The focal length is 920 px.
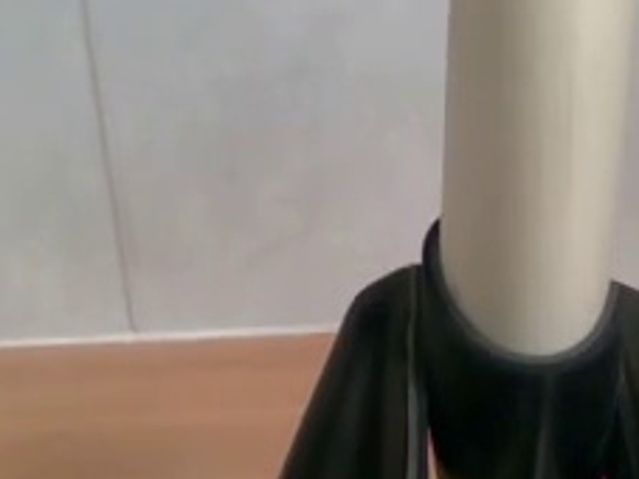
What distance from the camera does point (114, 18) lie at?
62.9 cm

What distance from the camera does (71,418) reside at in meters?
0.628

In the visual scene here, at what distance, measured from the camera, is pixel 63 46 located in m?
0.637

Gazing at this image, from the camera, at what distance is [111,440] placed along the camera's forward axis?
611mm

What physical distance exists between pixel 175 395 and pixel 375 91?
257 mm

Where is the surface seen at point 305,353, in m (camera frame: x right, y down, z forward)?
(-0.009, 0.087, 0.697)

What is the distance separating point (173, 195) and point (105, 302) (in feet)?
0.368

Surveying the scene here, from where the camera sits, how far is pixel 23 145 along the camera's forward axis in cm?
67.4

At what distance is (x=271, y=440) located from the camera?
617mm

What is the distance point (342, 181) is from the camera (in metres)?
0.710

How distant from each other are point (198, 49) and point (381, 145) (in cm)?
14.6

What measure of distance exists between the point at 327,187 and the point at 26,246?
0.754ft

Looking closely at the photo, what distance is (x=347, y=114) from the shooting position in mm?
679

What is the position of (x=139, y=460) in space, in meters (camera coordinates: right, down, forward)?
(-0.115, 0.143, 0.597)
